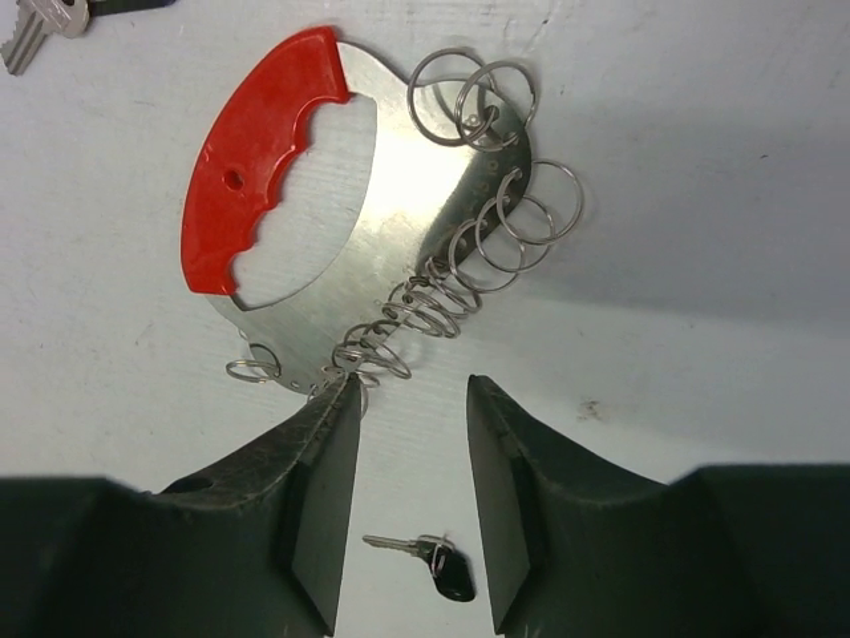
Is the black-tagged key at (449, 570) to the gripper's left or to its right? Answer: Pretty sure it's right.
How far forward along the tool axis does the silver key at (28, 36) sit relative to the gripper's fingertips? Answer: Around 9.9 cm forward.
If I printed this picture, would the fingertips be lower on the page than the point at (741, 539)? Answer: No.
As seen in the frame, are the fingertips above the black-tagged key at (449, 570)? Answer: Yes.
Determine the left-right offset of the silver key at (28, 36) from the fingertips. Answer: My estimate is 12.7 cm left.
